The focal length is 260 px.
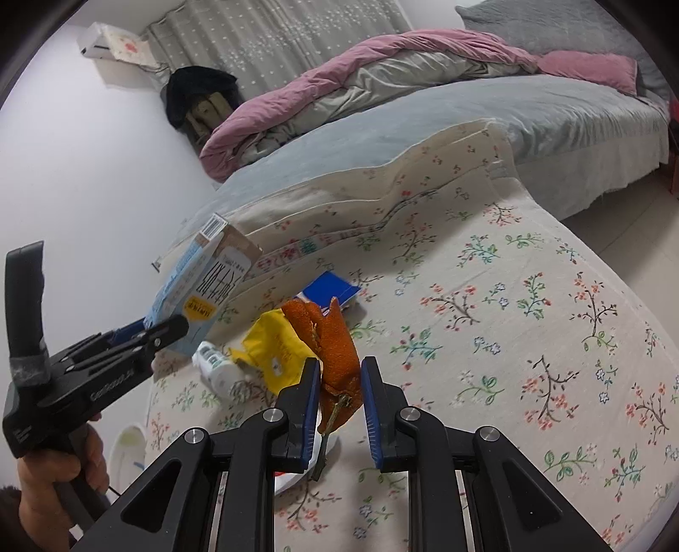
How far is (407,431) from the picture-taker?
0.07 meters

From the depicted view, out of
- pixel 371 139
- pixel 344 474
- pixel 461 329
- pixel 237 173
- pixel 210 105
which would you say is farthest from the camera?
pixel 210 105

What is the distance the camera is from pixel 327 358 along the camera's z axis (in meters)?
0.12

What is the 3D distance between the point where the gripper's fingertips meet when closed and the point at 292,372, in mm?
108

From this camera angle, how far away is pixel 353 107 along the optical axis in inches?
30.70

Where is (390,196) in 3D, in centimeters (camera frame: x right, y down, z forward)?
(5.4, -11.1, 26.6)

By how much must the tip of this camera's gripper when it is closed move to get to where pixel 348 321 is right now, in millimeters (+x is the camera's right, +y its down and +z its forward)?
(7, -14, 135)

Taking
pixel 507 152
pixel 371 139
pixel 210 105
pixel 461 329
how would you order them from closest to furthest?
1. pixel 461 329
2. pixel 507 152
3. pixel 371 139
4. pixel 210 105

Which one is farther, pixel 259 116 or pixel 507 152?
pixel 259 116

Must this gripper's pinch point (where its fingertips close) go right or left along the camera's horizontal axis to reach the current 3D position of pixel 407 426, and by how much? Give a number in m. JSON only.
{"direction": "right", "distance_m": 0.019}

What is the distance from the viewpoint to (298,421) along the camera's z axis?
7.4 cm

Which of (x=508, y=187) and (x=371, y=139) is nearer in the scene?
(x=508, y=187)

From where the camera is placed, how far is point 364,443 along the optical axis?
0.18 m

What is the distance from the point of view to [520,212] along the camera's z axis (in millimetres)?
254

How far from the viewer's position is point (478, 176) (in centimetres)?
27.9

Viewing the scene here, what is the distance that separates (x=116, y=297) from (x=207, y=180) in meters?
1.70

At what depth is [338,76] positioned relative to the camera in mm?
728

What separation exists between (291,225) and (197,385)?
24.0 cm

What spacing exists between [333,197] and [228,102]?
8.129 ft

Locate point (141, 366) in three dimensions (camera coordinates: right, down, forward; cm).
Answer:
(-11.6, 3.9, 11.7)

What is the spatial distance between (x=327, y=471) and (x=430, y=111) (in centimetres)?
58.5

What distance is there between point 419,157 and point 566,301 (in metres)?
0.21

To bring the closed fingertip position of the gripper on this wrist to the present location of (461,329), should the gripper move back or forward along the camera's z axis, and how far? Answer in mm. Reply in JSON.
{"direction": "forward", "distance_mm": 74}

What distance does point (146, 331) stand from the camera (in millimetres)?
147

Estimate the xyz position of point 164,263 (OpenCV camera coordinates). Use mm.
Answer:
(-263, -52, 323)

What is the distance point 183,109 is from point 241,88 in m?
0.63

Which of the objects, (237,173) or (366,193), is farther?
(237,173)
